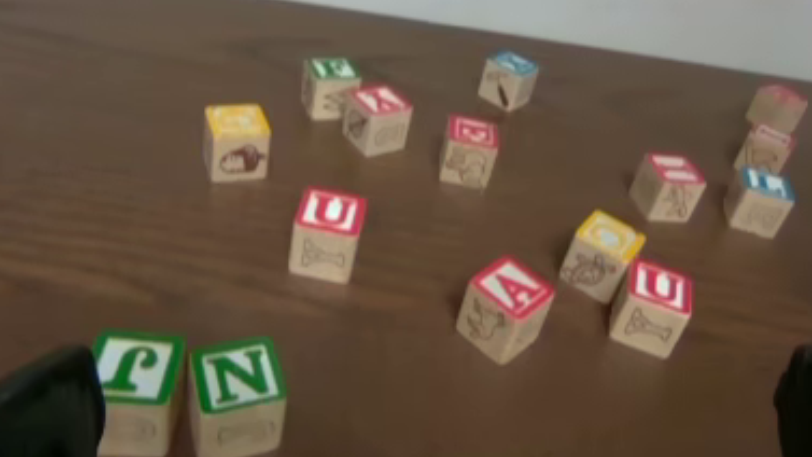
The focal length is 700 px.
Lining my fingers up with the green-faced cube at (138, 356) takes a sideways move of 10.2 cm to the left.
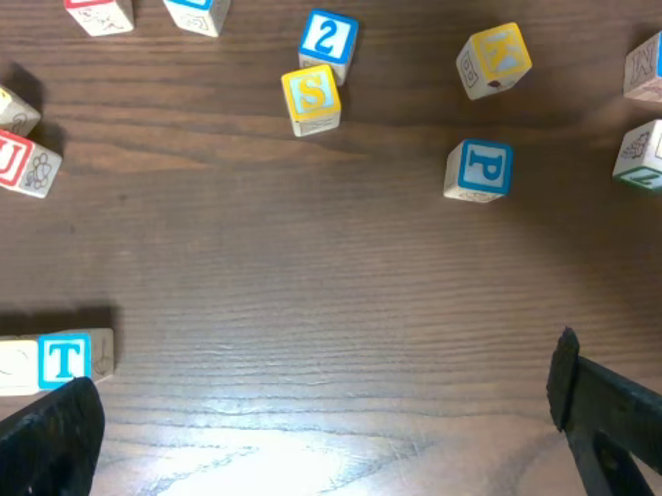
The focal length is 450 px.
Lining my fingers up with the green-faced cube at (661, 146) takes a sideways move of 20.0 cm to the right.
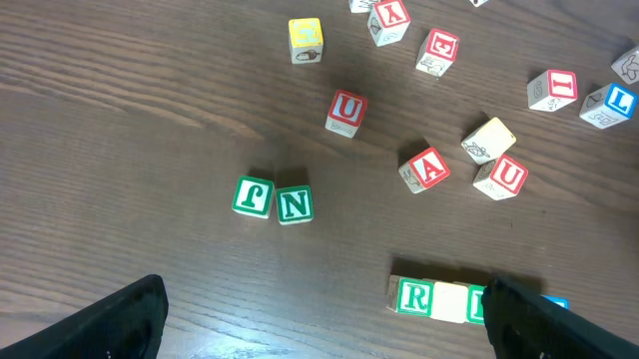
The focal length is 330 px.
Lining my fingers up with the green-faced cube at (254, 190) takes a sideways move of 5.6 cm to the left.
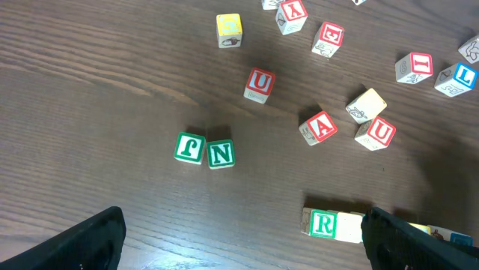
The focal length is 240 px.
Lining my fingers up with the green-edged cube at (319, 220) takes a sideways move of 8.8 cm to the right.
